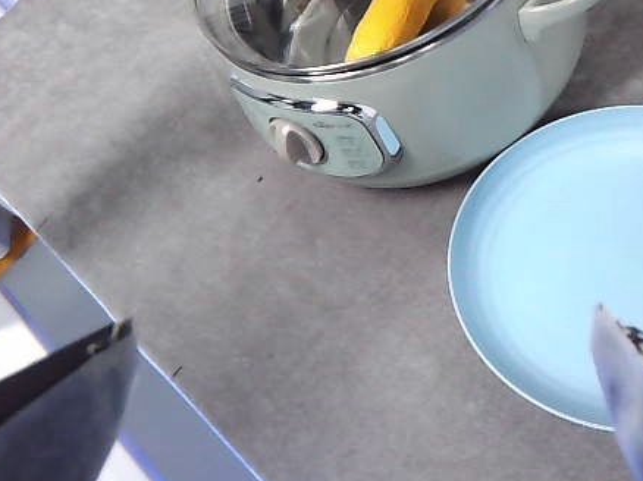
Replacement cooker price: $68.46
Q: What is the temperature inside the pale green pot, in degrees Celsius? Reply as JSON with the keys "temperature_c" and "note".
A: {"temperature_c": null, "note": "The temperature can't be told from the photo."}
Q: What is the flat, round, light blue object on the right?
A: It is a plate.
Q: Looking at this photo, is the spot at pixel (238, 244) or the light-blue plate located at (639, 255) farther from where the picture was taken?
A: the spot at pixel (238, 244)
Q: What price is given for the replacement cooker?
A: $68.46
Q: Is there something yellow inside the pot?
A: Yes, there is.
